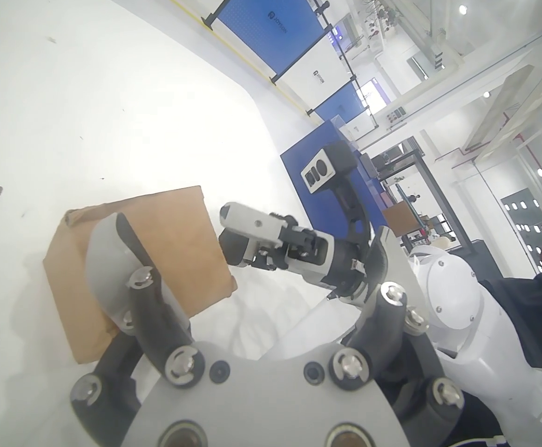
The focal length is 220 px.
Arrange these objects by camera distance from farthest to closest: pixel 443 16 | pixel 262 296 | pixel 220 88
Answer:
pixel 443 16 → pixel 220 88 → pixel 262 296

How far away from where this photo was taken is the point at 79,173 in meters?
0.193

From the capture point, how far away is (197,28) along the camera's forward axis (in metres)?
2.324

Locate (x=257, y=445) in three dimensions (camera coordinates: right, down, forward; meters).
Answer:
(-0.003, 0.047, 0.045)

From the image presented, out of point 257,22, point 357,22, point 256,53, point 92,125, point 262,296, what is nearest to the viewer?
point 92,125

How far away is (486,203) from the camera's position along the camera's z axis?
18.469ft

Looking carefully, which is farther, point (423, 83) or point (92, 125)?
point (423, 83)

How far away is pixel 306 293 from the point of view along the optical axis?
0.405 m

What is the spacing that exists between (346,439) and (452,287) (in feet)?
0.775

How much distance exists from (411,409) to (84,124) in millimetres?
322

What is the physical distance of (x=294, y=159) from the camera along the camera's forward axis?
0.640 meters

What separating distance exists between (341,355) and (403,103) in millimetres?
6512

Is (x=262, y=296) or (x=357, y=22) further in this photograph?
(x=357, y=22)

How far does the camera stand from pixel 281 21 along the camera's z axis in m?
2.726

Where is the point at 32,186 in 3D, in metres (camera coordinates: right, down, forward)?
(-0.189, -0.029, 0.161)

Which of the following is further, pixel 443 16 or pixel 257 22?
pixel 443 16

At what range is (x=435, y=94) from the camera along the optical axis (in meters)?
4.613

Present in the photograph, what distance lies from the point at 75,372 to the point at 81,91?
0.272 metres

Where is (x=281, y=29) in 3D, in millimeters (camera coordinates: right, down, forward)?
(141, -2598, 2821)

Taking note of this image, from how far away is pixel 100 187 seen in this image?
0.667 feet

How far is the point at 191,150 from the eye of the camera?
0.330m

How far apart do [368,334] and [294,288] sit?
320 millimetres

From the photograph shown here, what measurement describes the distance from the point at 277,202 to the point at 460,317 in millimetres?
341
